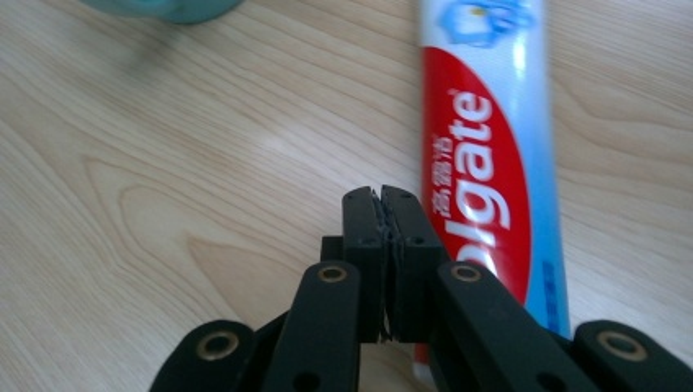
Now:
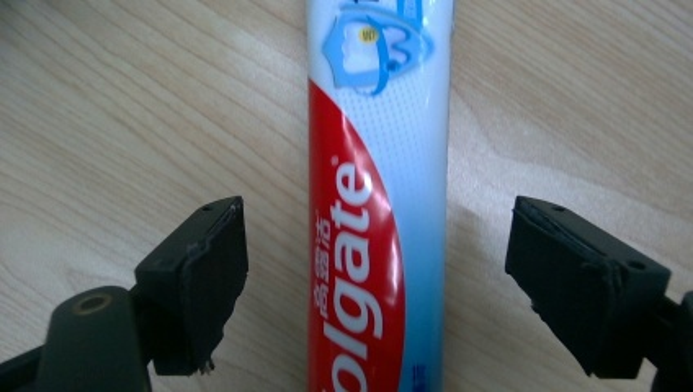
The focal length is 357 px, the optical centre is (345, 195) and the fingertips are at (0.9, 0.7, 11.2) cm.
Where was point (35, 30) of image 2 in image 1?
[184, 58]
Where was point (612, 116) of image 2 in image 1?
out of view
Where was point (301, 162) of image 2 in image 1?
[408, 135]
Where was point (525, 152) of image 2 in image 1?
[619, 112]
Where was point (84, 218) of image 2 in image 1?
[209, 193]
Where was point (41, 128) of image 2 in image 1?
[180, 125]
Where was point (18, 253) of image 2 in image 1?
[148, 228]
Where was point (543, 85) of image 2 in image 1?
[625, 60]
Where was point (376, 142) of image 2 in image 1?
[491, 77]
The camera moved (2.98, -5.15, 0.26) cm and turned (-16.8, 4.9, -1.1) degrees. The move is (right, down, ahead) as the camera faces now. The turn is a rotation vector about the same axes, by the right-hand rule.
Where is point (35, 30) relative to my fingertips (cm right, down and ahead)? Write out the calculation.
Same point in image 1: (184, 58)
Lens distortion: small
With the camera's turn undone = (184, 58) rotated by (16.8, -4.9, 1.1) degrees = (115, -98)
Shift in y = -98 - 30 = -128 px
Pixels from centre = -98 - 195 = -293 px
Depth = (focal length · move down - pixels from centre · move ahead) / shift = (357 · (-5.15) - (-293) · 0.26) / (-128) = (-1838.55 - (-76.18)) / (-128) = -1762.37 / (-128) = 13.8 cm
Right of the camera ≈ -12.1 cm
Down from the camera ≈ -6.5 cm
From the fingertips = (right, down, depth) - fingertips = (-12.1, -6.5, 13.8) - (0.9, 0.7, 11.2) = (-13.0, -7.2, 2.6) cm
Between the fingers? no
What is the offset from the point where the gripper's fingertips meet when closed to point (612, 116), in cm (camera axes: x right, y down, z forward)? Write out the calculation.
Same point in image 1: out of view, so can't triangulate
Depth ≈ 12.1 cm
Right of the camera = (x - centre x) · depth / focal length = (612 - 345) · 12.1 / 357 = 9.0 cm
Down from the camera = (y - centre y) · depth / focal length = (116 - 195) · 12.1 / 357 = -2.7 cm
From the fingertips = (right, down, depth) - fingertips = (9.0, -2.7, 12.1) - (0.9, 0.7, 11.2) = (8.1, -3.4, 0.9) cm
Between the fingers? no
